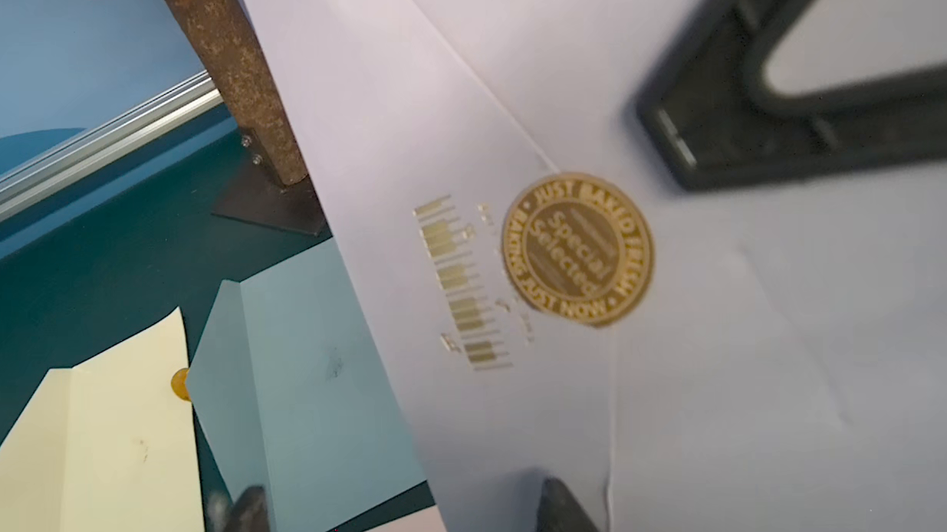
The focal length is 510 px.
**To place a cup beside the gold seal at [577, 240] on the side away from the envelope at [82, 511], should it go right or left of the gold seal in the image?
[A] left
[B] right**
[B] right

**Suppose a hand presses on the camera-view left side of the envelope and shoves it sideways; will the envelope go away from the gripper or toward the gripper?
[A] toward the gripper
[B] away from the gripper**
[A] toward the gripper

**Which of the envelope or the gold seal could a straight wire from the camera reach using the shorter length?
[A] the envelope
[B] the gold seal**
[B] the gold seal

